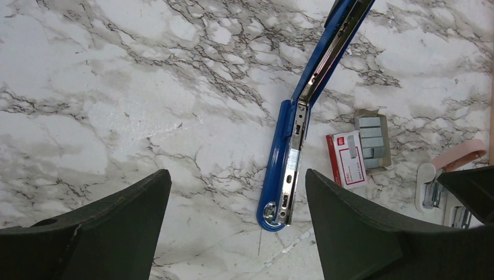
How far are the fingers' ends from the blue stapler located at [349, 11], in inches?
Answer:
7.3 inches
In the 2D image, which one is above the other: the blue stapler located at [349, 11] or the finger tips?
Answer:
the blue stapler located at [349, 11]
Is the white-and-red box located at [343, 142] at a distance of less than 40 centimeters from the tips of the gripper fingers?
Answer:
yes
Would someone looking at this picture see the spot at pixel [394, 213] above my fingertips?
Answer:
no
